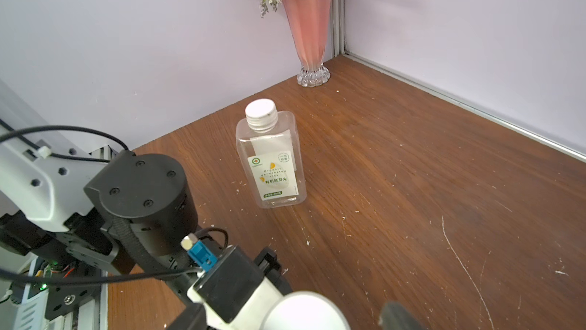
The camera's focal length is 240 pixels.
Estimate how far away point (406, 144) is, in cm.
46.4
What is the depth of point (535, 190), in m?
0.361
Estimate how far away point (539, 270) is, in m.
0.289
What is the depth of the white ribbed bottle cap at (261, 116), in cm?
30.5
